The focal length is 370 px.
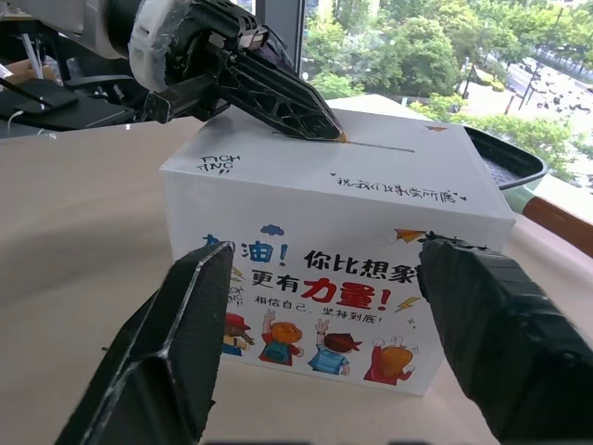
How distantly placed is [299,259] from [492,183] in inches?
4.02

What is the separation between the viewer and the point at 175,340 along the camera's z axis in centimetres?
6.2

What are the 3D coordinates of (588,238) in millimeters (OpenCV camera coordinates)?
(318, 17, 384)

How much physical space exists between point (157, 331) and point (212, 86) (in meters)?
0.17

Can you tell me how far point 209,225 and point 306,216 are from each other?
0.162 ft

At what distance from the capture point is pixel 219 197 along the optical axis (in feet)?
0.57

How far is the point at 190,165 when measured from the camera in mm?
173

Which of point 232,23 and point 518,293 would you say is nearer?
point 518,293

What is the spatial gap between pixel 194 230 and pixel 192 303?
121 millimetres

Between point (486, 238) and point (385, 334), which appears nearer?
point (486, 238)

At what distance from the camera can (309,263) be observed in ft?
0.61

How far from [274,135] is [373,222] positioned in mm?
76

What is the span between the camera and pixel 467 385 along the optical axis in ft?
0.25

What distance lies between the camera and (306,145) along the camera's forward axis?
0.20 metres

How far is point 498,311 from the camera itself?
6.7 centimetres

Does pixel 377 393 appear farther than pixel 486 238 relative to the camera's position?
Yes

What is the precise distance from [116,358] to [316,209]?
120 millimetres

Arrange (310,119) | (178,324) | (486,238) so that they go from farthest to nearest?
(310,119), (486,238), (178,324)

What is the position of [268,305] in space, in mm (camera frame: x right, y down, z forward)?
(-12, 47, 208)

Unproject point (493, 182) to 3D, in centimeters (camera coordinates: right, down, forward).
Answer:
(10.1, -2.0, 18.0)

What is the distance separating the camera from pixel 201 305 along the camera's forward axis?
7.3 cm

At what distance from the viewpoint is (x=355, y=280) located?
0.19m

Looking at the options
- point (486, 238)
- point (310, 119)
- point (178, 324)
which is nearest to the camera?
point (178, 324)
